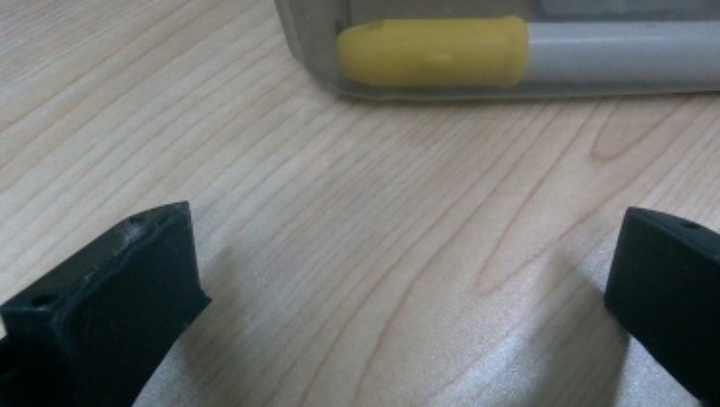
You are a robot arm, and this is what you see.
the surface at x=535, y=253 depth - 4.0 in
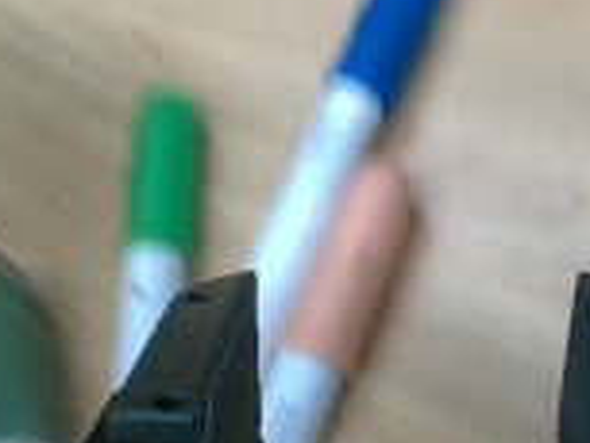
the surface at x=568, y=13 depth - 7.8 in
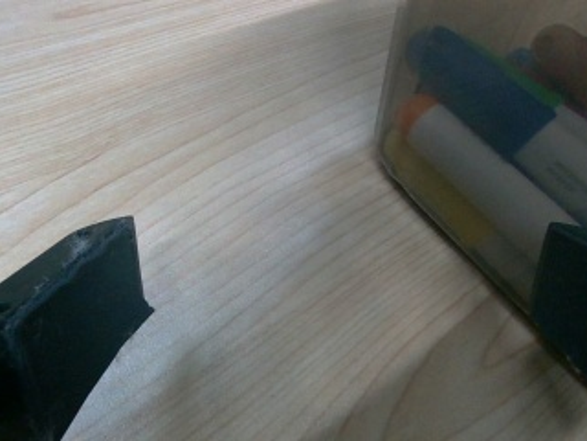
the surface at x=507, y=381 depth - 4.6 in
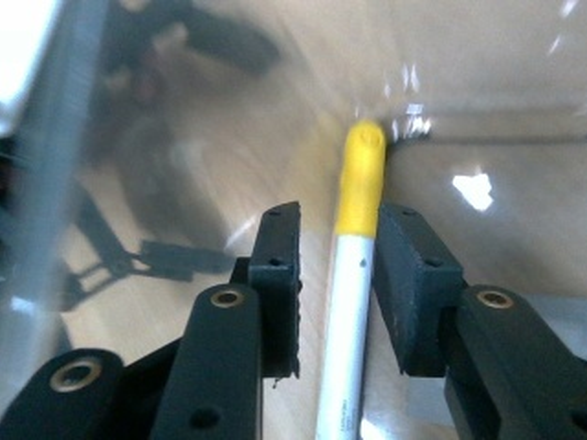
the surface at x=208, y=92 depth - 8.3 in
